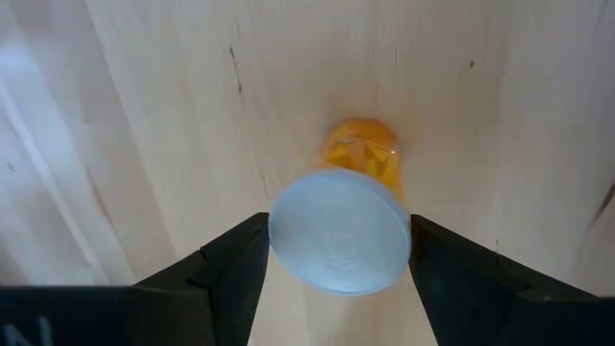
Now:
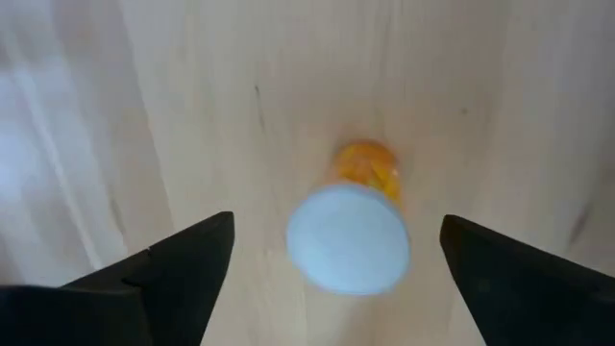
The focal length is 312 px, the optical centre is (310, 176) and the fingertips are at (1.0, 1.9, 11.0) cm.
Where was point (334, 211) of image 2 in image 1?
[323, 202]
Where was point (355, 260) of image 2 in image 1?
[348, 257]
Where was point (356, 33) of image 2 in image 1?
out of view
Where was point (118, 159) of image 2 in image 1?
[95, 142]
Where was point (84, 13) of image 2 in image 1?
out of view
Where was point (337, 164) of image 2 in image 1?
[330, 145]
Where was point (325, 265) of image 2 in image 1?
[314, 263]
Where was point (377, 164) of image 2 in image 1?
[373, 144]
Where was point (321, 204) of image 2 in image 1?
[309, 193]
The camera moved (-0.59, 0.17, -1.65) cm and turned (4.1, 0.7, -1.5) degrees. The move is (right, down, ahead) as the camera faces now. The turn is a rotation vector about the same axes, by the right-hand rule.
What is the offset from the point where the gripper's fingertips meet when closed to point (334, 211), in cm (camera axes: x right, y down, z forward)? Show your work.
Same point in image 1: (323, 202)
Lens distortion: small
Without the rotation = (323, 202) rotated by (-4.1, -0.7, 1.5) degrees = (318, 225)
Parallax in x = 318 - 334 = -16 px
Pixels from centre = 318 - 310 = 8 px
Depth = (focal length * move right - pixels from centre * move ahead) / parallax = (312 * (-0.59) - 8 * (-1.65)) / (-16) = (-184.08 - (-13.2)) / (-16) = -170.88 / (-16) = 10.7 cm
Right of the camera = (x - centre x) * depth / focal length = (334 - 310) * 10.7 / 312 = 0.8 cm
Down from the camera = (y - centre y) * depth / focal length = (211 - 176) * 10.7 / 312 = 1.2 cm
Offset = (right, down, depth) - fingertips = (0.8, 1.2, 10.7) - (1.0, 1.9, 11.0) = (-0.2, -0.7, -0.3) cm
Between the fingers? yes
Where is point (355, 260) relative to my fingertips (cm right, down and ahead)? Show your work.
Same point in image 1: (348, 257)
Lens distortion: small
Without the rotation = (348, 257) rotated by (-4.1, -0.7, 1.5) degrees = (342, 282)
Parallax in y = 282 - 260 = 22 px
Pixels from centre = 282 - 176 = 106 px
Depth = (focal length * move down - pixels from centre * move ahead) / parallax = (312 * 0.17 - 106 * (-1.65)) / 22 = (53.04 - (-174.9)) / 22 = 227.94 / 22 = 10.4 cm
Right of the camera = (x - centre x) * depth / focal length = (355 - 310) * 10.4 / 312 = 1.5 cm
Down from the camera = (y - centre y) * depth / focal length = (260 - 176) * 10.4 / 312 = 2.8 cm
Offset = (right, down, depth) - fingertips = (1.5, 2.8, 10.4) - (1.0, 1.9, 11.0) = (0.5, 0.9, -0.6) cm
Between the fingers? yes
